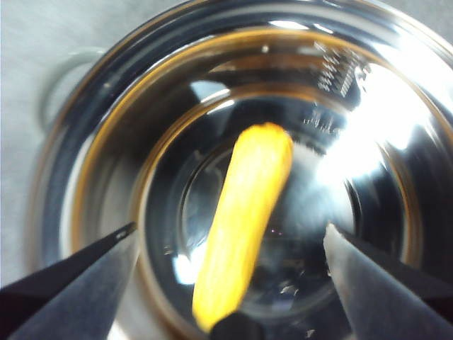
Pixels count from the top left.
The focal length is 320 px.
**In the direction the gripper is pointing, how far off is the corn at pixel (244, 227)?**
2.0 inches

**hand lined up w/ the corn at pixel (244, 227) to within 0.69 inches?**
no

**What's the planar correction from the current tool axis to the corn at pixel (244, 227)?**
right 0.3 inches and down 1.1 inches

